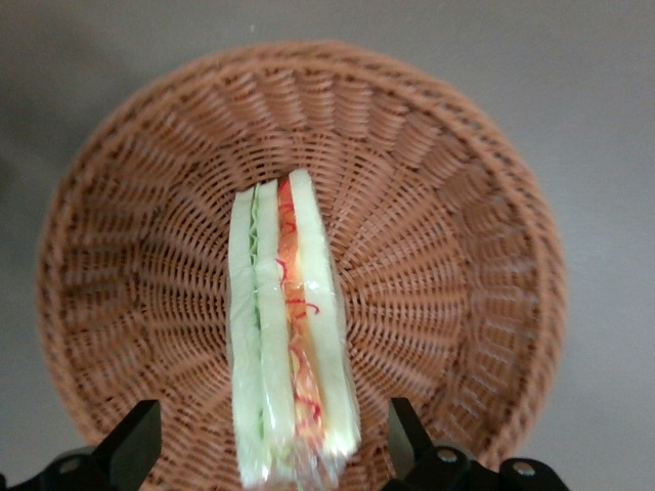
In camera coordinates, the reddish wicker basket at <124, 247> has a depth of 24.6 cm.
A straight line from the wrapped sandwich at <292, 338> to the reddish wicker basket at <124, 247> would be 14.2 cm long.
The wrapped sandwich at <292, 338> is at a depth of 16.9 cm.
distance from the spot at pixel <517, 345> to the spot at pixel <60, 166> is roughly 31.0 cm
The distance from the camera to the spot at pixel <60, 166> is 26.2 cm.
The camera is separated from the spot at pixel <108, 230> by 23.4 cm.
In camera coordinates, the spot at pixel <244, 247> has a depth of 19.8 cm.
